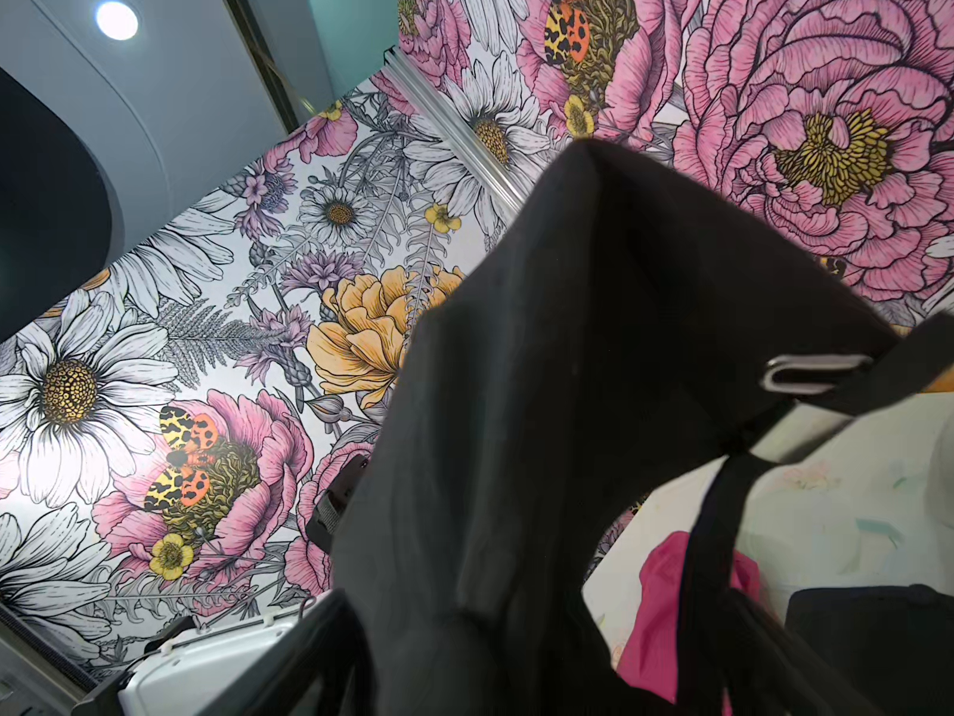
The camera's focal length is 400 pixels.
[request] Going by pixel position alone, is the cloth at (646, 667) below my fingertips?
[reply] Yes.
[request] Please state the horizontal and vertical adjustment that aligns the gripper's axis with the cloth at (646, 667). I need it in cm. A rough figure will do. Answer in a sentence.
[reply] You point straight at the cloth at (646, 667) after moving 12 cm right and 38 cm down.
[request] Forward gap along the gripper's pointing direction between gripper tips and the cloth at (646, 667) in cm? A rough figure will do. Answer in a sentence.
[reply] Looking down the gripper's axis, the fingertips are behind the cloth at (646, 667) by 20 cm.
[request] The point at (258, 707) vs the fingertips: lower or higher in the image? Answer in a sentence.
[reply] The point at (258, 707) is lower in the image.
